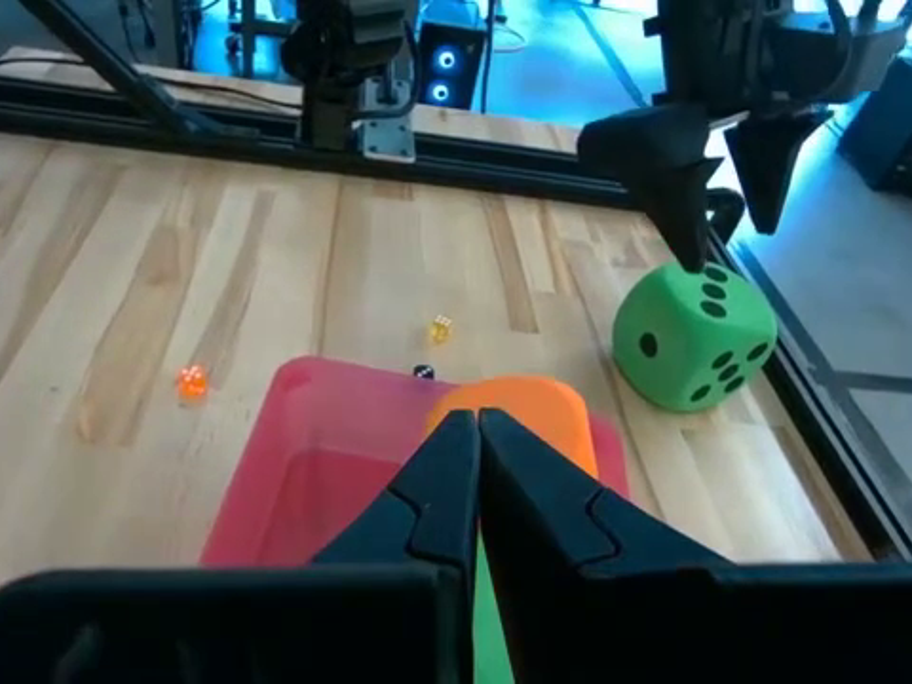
The green die at (696,316) lands on which side, right or left, if the image is flipped top-to-bottom?
Answer: right
Which half of the photo could you skip when looking for the green die at (696,316), right or left?
Answer: left
